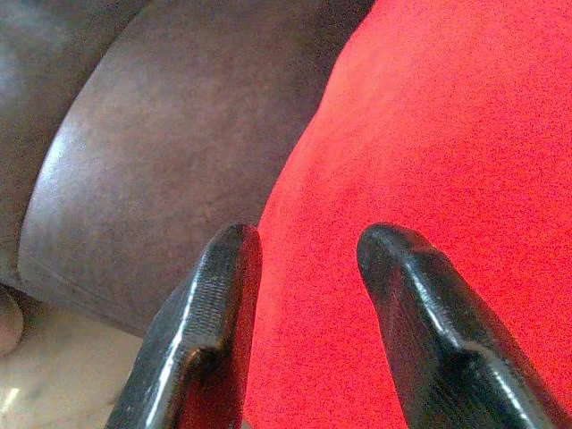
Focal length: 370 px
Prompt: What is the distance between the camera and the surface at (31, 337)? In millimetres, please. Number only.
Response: 830

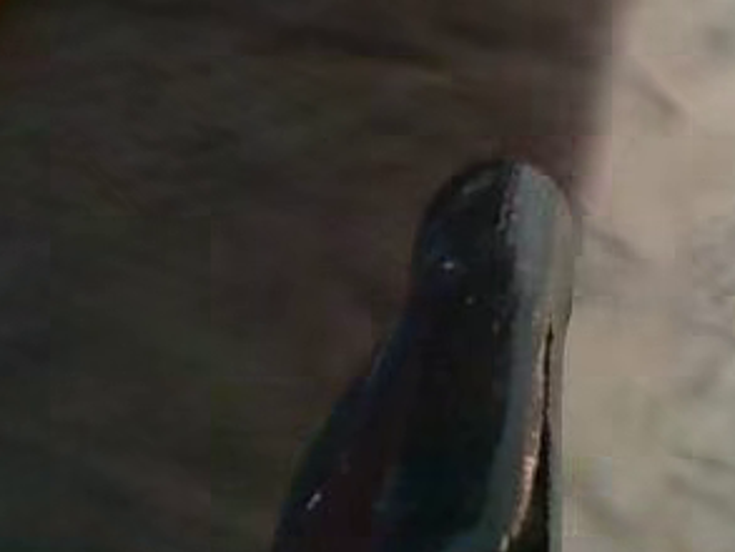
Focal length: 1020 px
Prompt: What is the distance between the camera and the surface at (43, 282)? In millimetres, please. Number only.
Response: 182

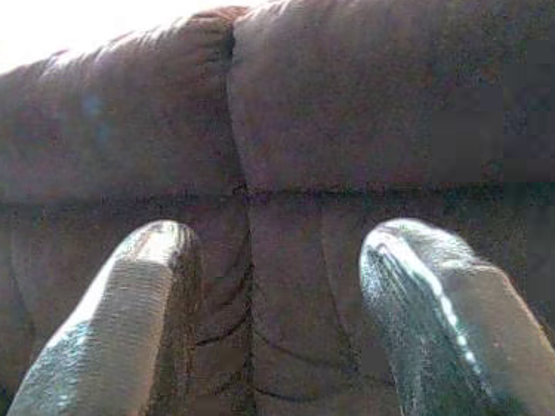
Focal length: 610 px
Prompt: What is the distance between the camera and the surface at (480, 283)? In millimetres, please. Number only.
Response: 72

